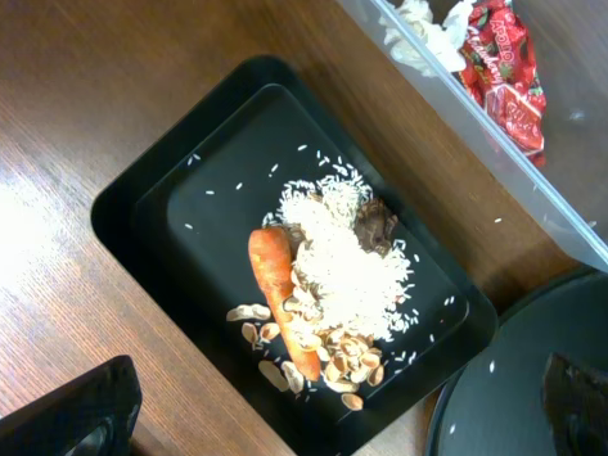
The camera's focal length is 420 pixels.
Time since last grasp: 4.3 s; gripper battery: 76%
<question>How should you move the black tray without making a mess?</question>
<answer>Keep it level and move slowly</answer>
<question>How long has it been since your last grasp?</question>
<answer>It has been 4.3 s since my last grasp.</answer>
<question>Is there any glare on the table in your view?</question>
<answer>Yes, a bright patch on the left</answer>
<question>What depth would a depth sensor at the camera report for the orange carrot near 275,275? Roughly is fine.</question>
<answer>322 mm</answer>
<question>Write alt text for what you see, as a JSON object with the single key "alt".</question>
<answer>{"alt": "A black tray on a wooden table holding a carrot, white rice-like grains and nutshells, beside a clear bin with a red wrapper"}</answer>
